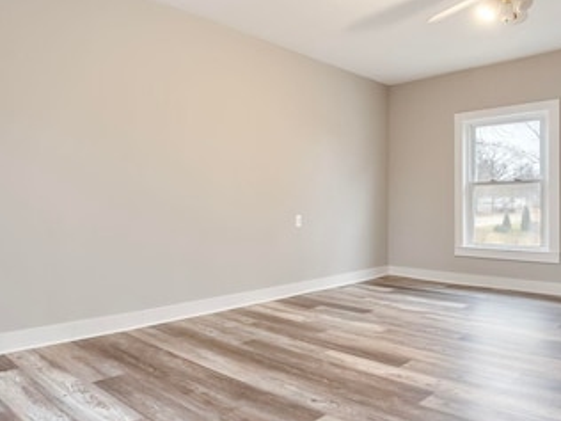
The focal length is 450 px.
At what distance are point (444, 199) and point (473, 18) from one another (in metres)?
2.27

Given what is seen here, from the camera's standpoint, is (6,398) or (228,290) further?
(228,290)

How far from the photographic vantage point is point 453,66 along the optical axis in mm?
5150

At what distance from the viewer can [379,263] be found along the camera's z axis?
583 cm

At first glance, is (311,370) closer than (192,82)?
Yes

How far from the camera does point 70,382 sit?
231 centimetres

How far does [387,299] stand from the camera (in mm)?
4411

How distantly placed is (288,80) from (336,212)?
61.8 inches

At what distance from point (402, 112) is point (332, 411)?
15.0ft

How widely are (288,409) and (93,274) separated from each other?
179cm

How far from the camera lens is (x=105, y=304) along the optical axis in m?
3.21

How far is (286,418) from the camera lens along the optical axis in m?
1.97

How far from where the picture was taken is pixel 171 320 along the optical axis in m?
3.55

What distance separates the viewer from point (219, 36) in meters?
3.94

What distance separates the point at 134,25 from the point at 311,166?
7.48 ft

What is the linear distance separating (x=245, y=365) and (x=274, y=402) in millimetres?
519

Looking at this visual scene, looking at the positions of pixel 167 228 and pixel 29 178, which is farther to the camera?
pixel 167 228

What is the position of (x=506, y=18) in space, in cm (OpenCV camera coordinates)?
(150, -127, 304)

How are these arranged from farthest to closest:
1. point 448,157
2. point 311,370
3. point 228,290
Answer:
point 448,157
point 228,290
point 311,370

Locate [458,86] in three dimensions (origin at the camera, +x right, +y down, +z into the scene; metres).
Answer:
(2.07, -1.45, 5.33)

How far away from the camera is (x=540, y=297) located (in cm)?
451

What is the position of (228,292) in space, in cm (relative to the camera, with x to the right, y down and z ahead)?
(-47, 72, 403)

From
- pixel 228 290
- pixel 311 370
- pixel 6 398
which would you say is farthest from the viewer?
pixel 228 290
